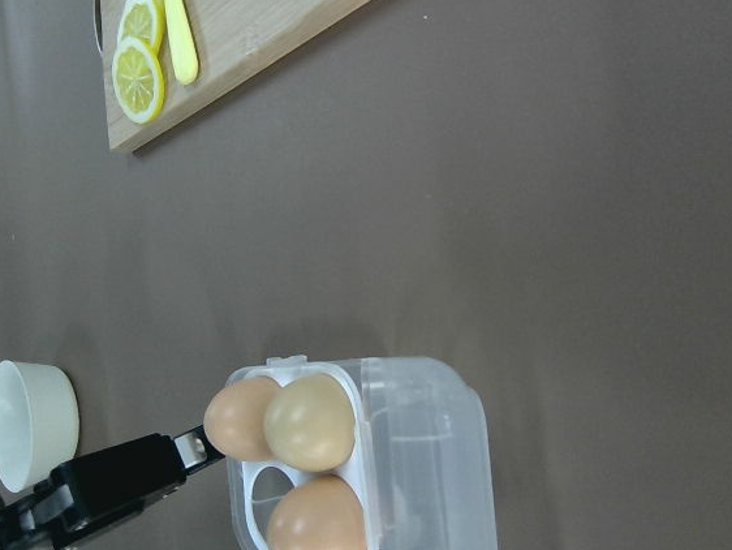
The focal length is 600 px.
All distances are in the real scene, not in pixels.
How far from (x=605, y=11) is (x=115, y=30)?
1.230 feet

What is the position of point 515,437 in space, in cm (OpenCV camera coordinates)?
(6.2, 6.8, 25.6)

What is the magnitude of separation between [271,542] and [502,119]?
0.663 feet

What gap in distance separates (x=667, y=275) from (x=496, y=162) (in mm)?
83

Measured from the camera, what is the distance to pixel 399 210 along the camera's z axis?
29.6cm

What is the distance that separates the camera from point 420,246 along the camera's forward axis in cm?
28.8

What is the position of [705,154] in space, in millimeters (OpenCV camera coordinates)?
(115, -41, 206)

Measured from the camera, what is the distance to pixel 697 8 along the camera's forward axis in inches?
8.13

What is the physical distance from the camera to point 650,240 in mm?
219

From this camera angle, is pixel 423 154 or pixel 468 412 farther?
pixel 423 154

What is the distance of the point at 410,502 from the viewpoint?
8.19 inches

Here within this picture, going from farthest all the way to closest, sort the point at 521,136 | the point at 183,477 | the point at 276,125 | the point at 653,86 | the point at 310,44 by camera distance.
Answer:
1. the point at 276,125
2. the point at 310,44
3. the point at 183,477
4. the point at 521,136
5. the point at 653,86

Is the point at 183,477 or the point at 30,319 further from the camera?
the point at 30,319

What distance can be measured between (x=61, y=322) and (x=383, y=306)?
411 mm

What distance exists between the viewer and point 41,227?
2.006 ft

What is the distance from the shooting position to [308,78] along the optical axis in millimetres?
337

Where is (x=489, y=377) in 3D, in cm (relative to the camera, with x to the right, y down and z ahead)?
(5.3, 4.4, 26.4)

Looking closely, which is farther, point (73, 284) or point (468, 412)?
point (73, 284)

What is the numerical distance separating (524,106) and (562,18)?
1.41 inches

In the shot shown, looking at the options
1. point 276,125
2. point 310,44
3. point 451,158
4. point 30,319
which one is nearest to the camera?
point 451,158

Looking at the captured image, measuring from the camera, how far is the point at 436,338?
28.3 centimetres

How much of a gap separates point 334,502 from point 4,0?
2.386 feet

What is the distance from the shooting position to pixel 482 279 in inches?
10.45
